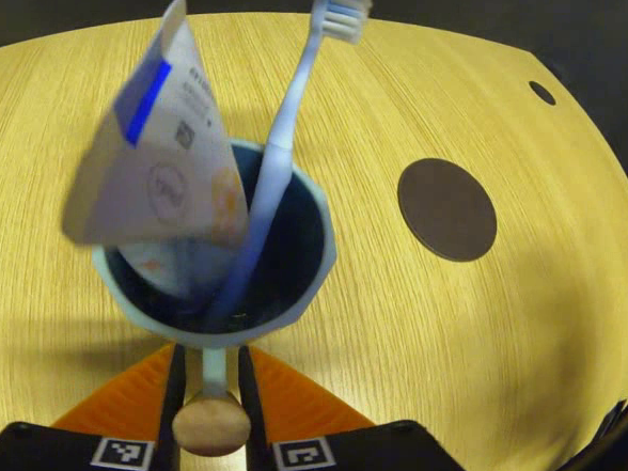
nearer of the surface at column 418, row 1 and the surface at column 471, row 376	surface at column 471, row 376
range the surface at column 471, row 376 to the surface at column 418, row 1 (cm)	50.4
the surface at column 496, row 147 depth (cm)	33.4
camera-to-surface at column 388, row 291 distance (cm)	23.4
